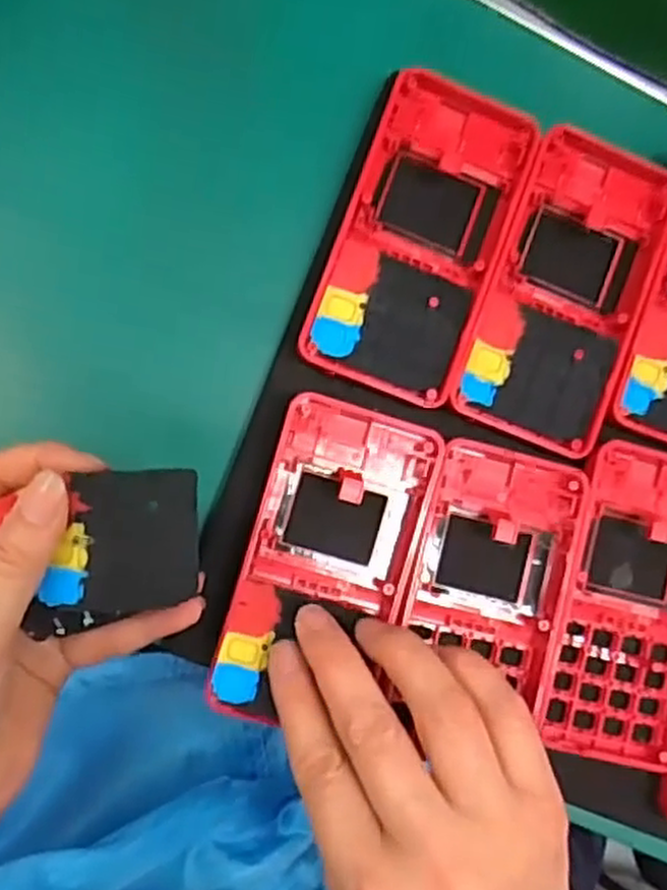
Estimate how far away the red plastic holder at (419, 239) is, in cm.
31.8
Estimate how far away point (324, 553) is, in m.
0.29
